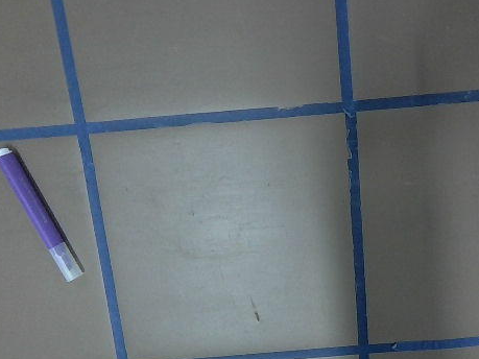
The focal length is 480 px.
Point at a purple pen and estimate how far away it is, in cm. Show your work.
Pixel: (8, 163)
Endpoints: (1, 149), (76, 278)
Apparent span = √((76 − 1)² + (278 − 149)²) = 149 px
True span ≈ 13.3 cm
Depth = focal length × true span ÷ apparent span = 480 × 13.3 ÷ 149 = 42.8 cm
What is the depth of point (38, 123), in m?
0.433
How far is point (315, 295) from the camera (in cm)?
47.3
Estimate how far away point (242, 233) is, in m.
0.458
